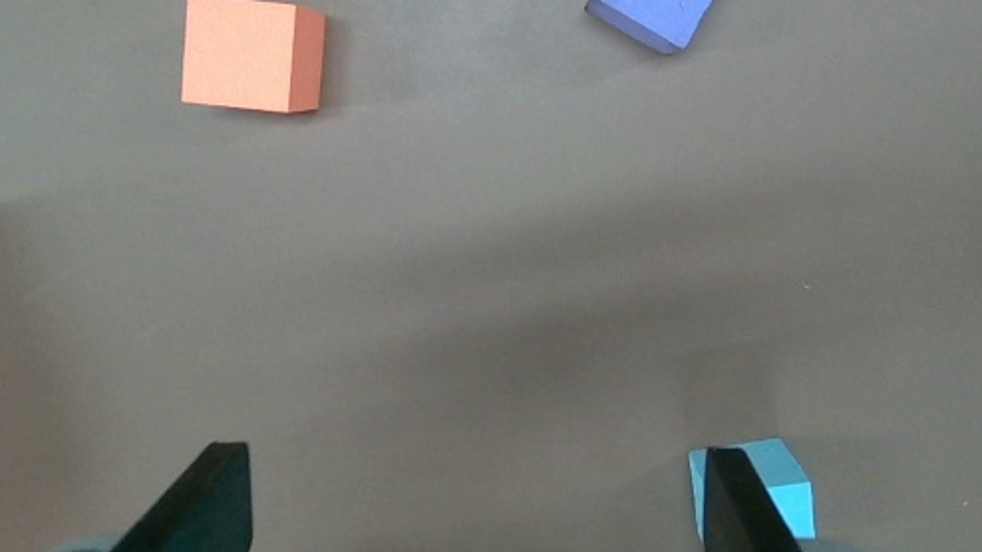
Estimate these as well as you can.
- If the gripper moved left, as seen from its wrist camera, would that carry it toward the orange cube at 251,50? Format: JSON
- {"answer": "yes"}
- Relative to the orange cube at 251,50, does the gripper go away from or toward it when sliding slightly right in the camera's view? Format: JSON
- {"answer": "away from"}
